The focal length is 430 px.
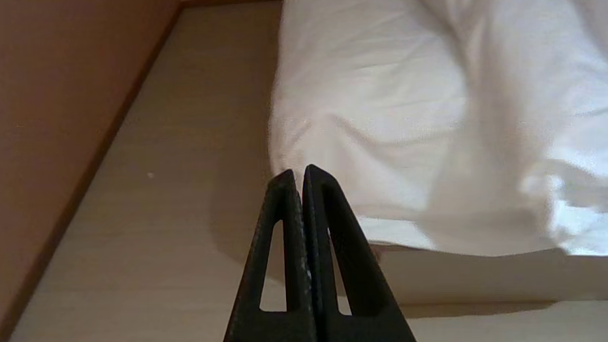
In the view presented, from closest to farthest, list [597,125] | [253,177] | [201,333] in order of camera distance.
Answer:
[597,125]
[201,333]
[253,177]

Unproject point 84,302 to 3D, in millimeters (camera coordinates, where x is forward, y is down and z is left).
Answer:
(1012, 336, 560)

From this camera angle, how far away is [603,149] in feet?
1.652

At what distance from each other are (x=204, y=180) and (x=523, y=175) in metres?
1.025

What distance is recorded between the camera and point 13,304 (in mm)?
963

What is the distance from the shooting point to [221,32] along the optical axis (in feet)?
7.594

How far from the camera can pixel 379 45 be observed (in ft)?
2.341

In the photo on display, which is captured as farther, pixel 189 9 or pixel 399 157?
pixel 189 9

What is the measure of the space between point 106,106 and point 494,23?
54.11 inches

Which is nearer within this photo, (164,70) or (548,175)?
(548,175)

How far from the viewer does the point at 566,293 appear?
0.979m

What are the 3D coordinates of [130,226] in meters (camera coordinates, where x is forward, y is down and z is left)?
(1.214, 0.166, 0.517)

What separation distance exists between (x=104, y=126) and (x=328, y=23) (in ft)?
3.474

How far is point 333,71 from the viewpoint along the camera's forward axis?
67.6 centimetres

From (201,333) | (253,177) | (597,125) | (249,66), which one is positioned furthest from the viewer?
(249,66)

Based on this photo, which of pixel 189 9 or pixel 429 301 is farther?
pixel 189 9

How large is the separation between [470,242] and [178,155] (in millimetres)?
1063

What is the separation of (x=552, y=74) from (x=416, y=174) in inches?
8.86

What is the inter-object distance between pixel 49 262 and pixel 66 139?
0.387m

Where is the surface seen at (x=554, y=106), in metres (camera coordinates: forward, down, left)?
(0.521, -0.073, -0.286)

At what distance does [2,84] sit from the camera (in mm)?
1004

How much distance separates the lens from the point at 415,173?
2.251ft

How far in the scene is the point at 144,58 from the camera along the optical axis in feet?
6.438
